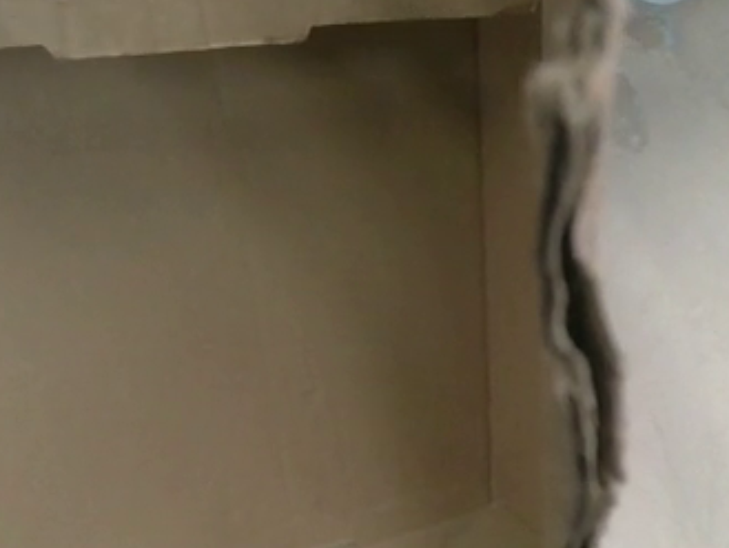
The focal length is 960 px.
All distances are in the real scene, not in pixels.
As the crow flies, the point at <320, 404> to the point at <384, 216> is 7.3 centimeters.
The distance between the camera and the point at <320, 404> comes out to 36.0 centimeters.
Measured point to point, the point at <495, 407> and the point at <696, 80> are 20.8 centimeters apart.
The depth of the point at <495, 407> is 37.6 centimeters.
Along the camera's viewing axis, the point at <304, 227> is 33.8 centimeters out.
